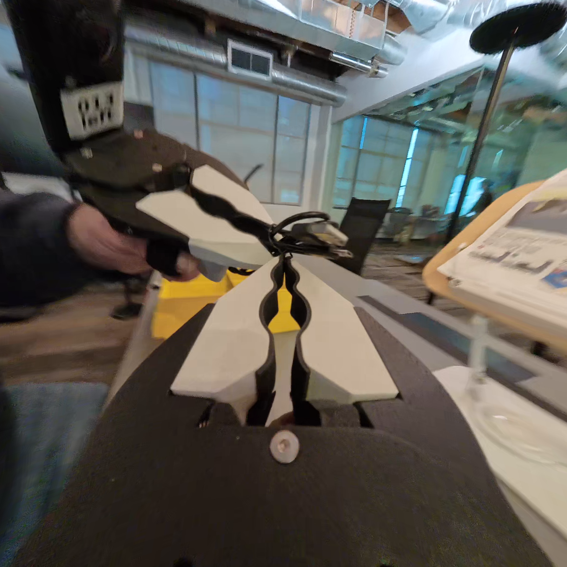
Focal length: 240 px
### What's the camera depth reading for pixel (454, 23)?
2409 mm

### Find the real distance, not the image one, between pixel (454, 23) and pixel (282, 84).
2443 mm

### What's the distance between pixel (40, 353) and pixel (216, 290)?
1533 mm

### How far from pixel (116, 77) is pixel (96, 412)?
366 mm

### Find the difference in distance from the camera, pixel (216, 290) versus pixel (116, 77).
464 mm

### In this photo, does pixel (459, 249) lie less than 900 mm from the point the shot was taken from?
yes

